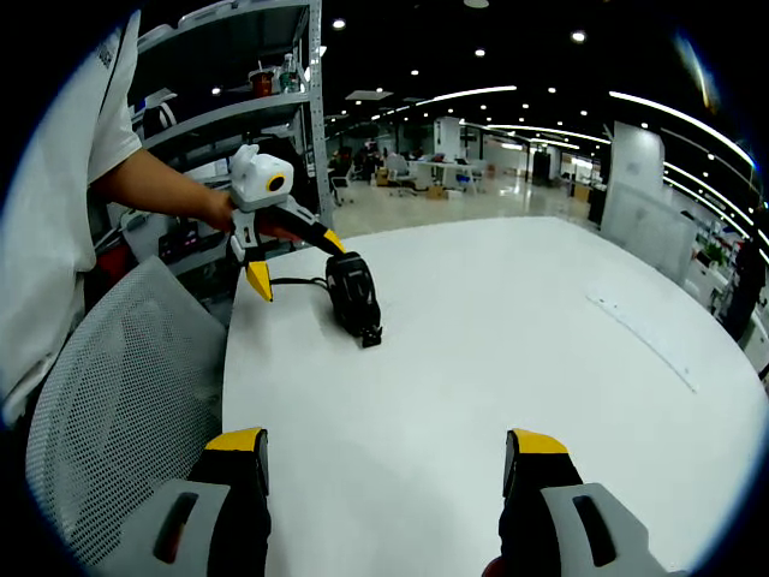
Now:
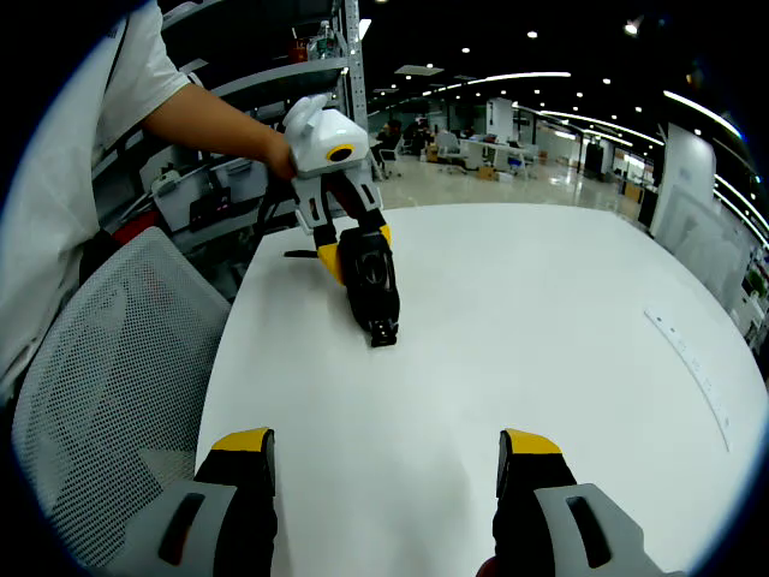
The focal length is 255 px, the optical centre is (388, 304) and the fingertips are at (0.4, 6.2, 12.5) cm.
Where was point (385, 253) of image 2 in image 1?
[366, 272]
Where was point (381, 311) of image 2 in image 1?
[365, 321]
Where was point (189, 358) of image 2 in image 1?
[196, 378]
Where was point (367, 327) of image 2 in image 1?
[356, 333]
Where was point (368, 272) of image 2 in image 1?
[355, 287]
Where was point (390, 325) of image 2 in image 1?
[375, 329]
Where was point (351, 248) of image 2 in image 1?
[335, 271]
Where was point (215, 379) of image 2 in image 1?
[226, 393]
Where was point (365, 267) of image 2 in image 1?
[353, 284]
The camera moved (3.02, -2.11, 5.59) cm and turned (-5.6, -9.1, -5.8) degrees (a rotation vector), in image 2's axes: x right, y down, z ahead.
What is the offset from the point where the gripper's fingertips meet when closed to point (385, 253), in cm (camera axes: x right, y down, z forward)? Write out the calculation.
Match in image 1: (366, 272)
Lens distortion: small
With the camera's turn undone = (366, 272) rotated by (5.6, 9.1, 5.8) degrees = (411, 246)
Disparity in x = 411 − 385 = 26 px
Pixels from centre = 411 − 388 = 23 px
Depth = (focal length × move right − pixels from centre × move ahead) / disparity = (255 × 3.02 − 23 × 5.59) / 26 = (770.1 − 128.57) / 26 = 641.53 / 26 = 24.7 cm
Right of the camera = (x − centre x) × depth / focal length = (385 − 388) × 24.7 / 255 = -0.3 cm
Down from the camera = (y − centre y) × depth / focal length = (253 − 304) × 24.7 / 255 = -4.9 cm
Offset = (right, down, depth) − fingertips = (-0.3, -4.9, 24.7) − (0.4, 6.2, 12.5) = (-0.7, -11.1, 12.2) cm
Would closing now pinch that exact spot? no
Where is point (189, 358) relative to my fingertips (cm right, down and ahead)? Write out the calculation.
Match in image 1: (196, 378)
Lens distortion: too large to triangulate
Depth by eye ≈ 22.3 cm
Right of the camera ≈ -23.1 cm
Down from the camera ≈ 6.3 cm
Offset = (right, down, depth) − fingertips = (-23.1, 6.3, 22.3) − (0.4, 6.2, 12.5) = (-23.5, 0.1, 9.8) cm
Would closing now pinch that exact spot? no
